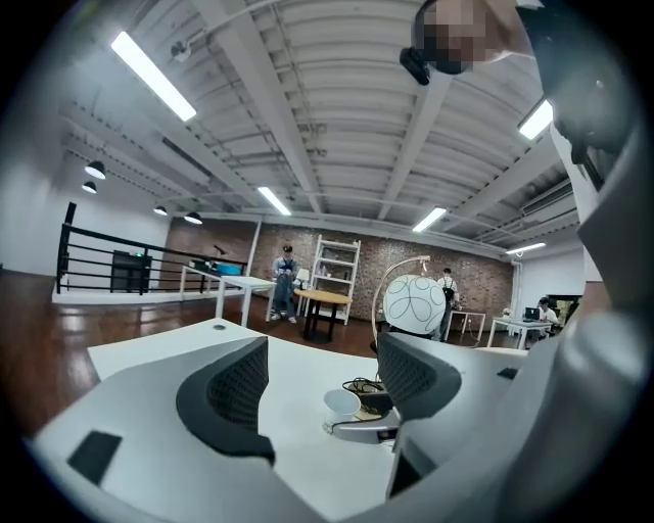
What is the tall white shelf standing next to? The tall white shelf is standing next to the brick wall, by a round wooden-topped table.
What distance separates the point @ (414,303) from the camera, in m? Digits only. 0.26
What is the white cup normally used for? It is normally used for holding drinks.
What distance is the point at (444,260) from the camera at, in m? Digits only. 3.81
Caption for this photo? A wide fisheye view of an open room with a brick wall, white tables and a few people.
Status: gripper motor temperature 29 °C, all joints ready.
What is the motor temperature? 29 °C
